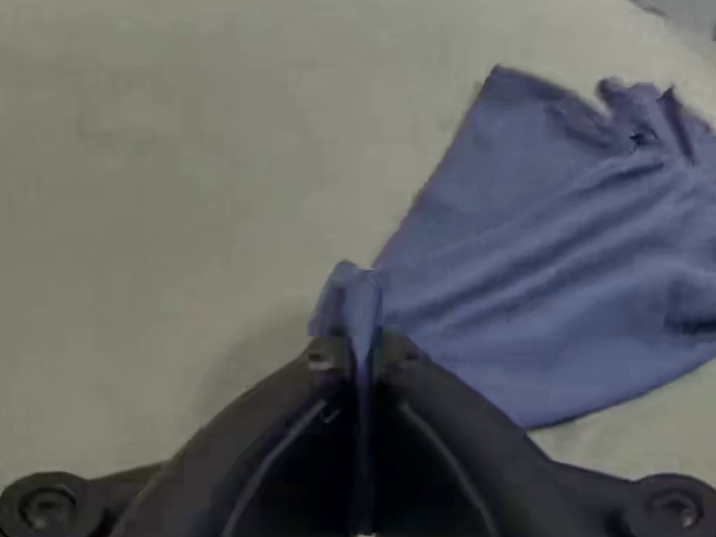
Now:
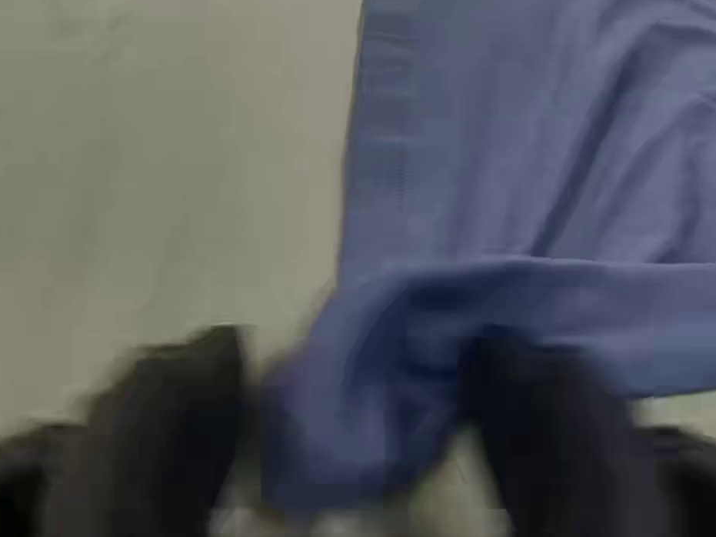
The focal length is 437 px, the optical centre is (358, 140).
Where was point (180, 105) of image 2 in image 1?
[192, 264]
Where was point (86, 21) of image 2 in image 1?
[99, 138]
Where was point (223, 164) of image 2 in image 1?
[231, 332]
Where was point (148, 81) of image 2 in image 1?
[162, 231]
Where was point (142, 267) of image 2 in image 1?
[166, 417]
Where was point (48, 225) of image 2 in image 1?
[78, 365]
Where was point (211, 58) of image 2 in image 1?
[219, 214]
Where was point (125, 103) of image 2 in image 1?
[142, 252]
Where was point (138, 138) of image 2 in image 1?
[155, 294]
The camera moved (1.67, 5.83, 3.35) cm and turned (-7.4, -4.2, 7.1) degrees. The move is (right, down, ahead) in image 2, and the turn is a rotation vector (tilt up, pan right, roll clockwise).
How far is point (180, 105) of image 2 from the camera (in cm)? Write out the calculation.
Same point in image 1: (192, 264)
Lens distortion: too large to triangulate
Depth by eye ≈ 17.8 cm
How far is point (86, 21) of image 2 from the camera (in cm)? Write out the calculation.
Same point in image 1: (99, 138)
Lens distortion: too large to triangulate
Depth by eye ≈ 22.8 cm
